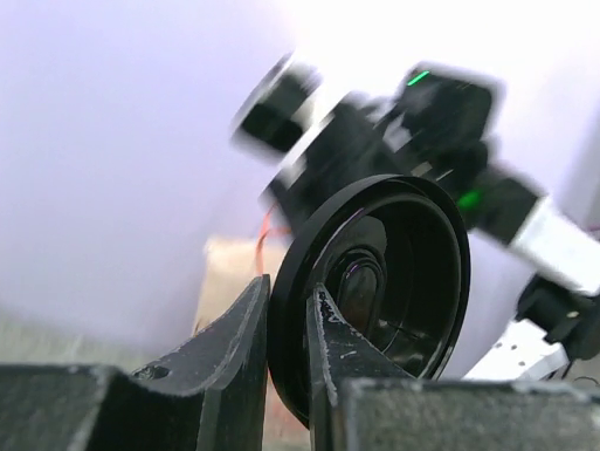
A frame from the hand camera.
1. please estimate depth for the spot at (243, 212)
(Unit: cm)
It's about 78 centimeters away.
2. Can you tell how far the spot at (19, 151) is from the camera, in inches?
About 30 inches from the camera.
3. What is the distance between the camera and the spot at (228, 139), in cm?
75 centimeters from the camera.
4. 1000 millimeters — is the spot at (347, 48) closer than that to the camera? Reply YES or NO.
YES
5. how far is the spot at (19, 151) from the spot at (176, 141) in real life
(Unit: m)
About 0.27 meters, straight-line.
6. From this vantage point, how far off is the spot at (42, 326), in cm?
It's roughly 81 centimeters from the lens.
